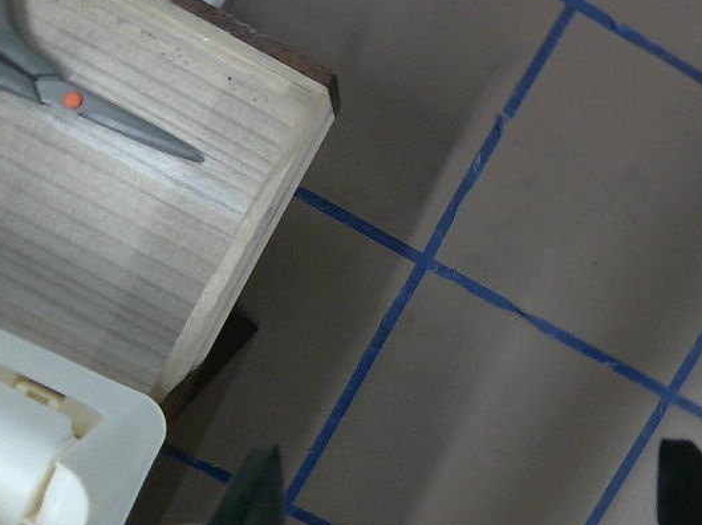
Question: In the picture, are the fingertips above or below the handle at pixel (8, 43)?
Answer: below

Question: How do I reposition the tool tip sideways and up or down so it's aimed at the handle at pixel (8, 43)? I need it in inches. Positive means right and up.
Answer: [-10.0, 5.8]

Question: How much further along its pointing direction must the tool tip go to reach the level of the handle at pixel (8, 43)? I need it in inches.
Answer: 8.6

